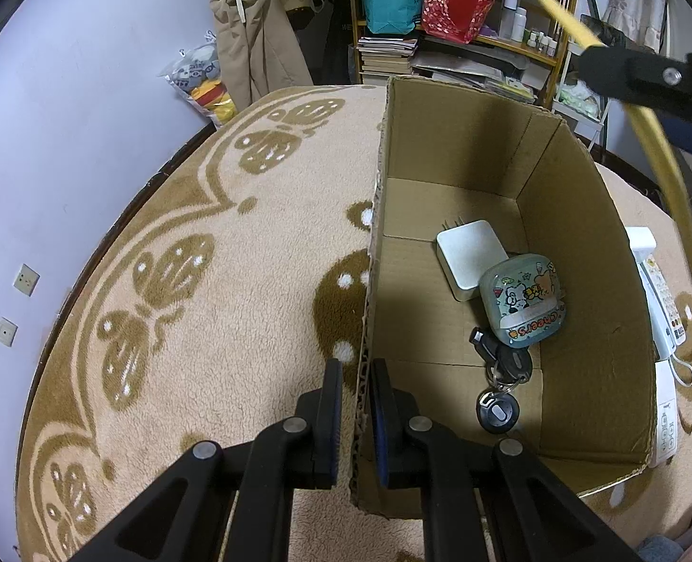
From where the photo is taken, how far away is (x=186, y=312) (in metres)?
0.228

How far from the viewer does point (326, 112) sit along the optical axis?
365 mm

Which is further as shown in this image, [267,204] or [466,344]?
[267,204]

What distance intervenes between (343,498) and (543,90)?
3.801ft

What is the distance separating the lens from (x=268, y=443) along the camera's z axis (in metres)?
0.068

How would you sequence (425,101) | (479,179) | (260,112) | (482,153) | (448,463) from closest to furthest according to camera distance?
1. (448,463)
2. (425,101)
3. (482,153)
4. (479,179)
5. (260,112)

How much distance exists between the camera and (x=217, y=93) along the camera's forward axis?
81.2 cm

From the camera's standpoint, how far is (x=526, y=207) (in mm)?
228

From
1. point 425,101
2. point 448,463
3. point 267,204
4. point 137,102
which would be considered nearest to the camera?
point 448,463

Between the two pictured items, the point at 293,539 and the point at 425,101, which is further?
the point at 425,101

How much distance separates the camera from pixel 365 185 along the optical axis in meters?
0.277

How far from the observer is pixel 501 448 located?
0.062 metres

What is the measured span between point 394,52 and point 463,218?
0.854 m

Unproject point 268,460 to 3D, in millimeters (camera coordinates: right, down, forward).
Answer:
(-20, 44, 61)

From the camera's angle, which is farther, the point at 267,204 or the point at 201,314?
the point at 267,204

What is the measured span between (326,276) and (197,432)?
6.29 inches

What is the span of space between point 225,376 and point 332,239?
14.1 centimetres

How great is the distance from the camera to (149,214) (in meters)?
0.308

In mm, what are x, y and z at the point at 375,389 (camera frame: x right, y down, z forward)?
(10, 36, 94)

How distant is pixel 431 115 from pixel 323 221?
13.0cm

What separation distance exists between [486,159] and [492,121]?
0.135ft

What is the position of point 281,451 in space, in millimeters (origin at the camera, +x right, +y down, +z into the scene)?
(-17, 44, 65)

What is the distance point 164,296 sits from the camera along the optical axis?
0.241 meters
